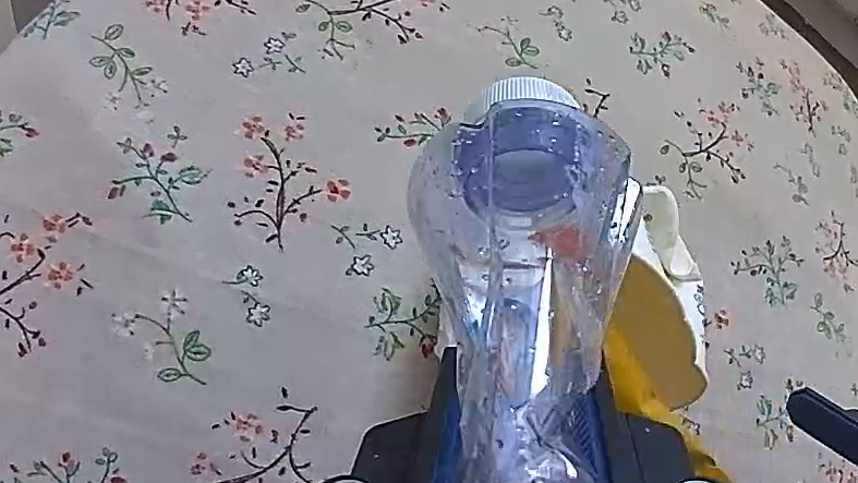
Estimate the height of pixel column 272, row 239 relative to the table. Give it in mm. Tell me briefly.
Relative to the table, the height of pixel column 272, row 239 is 0 mm.
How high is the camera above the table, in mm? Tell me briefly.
The lens's height over the table is 247 mm.
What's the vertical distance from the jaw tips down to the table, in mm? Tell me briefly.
The tool tip's height over the table is 129 mm.
